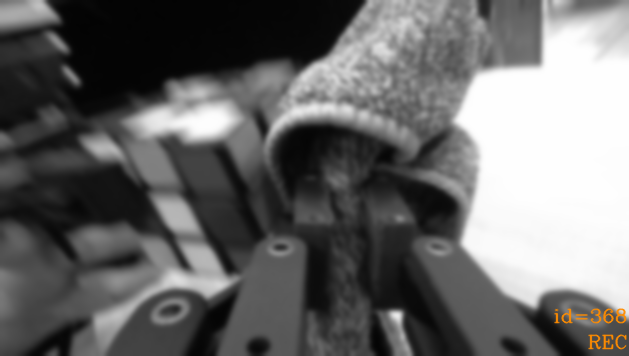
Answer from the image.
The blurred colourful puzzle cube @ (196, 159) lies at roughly 8.5 cm from the camera.
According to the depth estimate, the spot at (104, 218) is 9.7 cm from the camera.
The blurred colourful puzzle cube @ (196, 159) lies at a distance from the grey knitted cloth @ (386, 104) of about 5.2 cm.
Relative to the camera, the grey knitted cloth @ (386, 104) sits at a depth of 8.4 cm.
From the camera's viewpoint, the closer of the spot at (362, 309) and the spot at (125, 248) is the spot at (362, 309).
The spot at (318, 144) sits 9.8 cm from the camera.
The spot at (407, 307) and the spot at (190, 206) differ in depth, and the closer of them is the spot at (407, 307).
